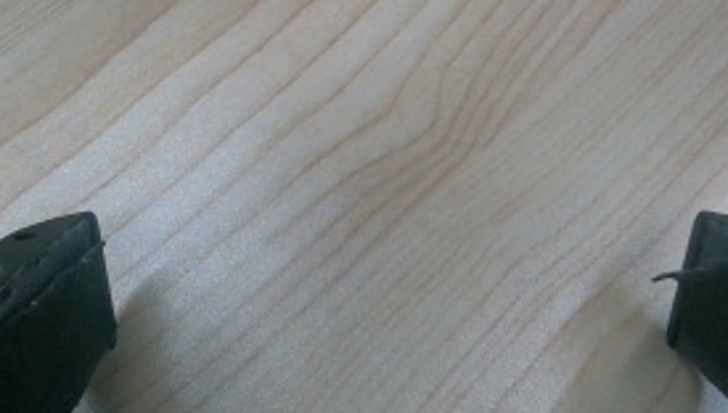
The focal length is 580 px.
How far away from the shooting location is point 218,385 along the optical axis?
0.094 meters

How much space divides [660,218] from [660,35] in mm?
45

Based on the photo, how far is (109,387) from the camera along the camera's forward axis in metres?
0.093

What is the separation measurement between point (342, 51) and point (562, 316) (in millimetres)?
70

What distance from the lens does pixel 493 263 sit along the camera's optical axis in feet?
0.344

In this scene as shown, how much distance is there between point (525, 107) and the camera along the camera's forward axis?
0.120m

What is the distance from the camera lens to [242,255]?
104 millimetres

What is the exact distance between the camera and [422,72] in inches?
4.86

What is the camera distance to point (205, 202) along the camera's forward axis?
0.109 metres

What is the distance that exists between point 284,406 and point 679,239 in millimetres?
78

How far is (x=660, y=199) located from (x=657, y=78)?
29 millimetres

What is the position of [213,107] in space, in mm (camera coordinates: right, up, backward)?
(-31, 20, -118)

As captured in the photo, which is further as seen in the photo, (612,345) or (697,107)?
(697,107)

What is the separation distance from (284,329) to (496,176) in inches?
1.97

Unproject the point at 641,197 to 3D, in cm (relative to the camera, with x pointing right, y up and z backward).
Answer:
(5.3, 0.2, -11.2)

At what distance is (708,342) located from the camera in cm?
8.1

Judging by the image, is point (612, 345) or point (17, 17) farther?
point (17, 17)

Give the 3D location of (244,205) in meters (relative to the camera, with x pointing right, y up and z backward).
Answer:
(-0.023, 0.000, -0.109)

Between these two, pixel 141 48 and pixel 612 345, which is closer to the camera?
pixel 612 345

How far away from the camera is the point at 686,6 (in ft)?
0.437

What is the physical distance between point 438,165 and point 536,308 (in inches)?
1.29
